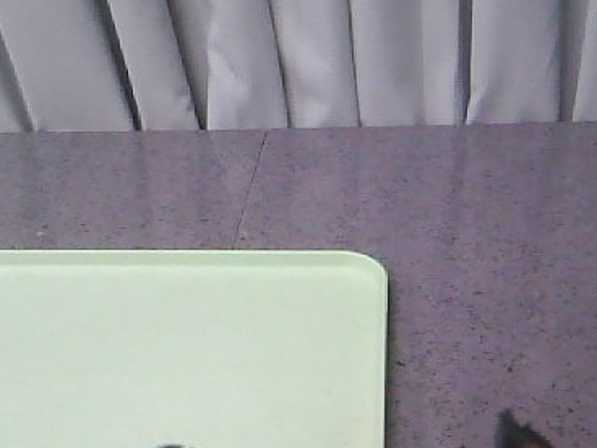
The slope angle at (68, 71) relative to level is 86°.
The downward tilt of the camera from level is 30°.
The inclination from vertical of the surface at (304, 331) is 90°.
